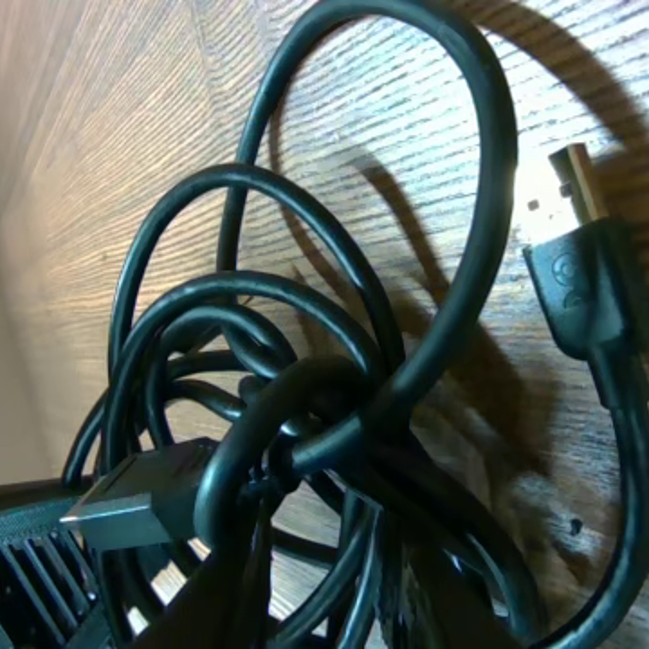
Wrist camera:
lateral gap from the jaws to the metal USB plug at pixel x=574, y=186: 36 mm to the right
vertical error from the gripper's centerline to the metal USB plug at pixel x=574, y=186, wrist view: 54 mm up
end effector to the metal USB plug at pixel x=574, y=186 axial: 15 mm
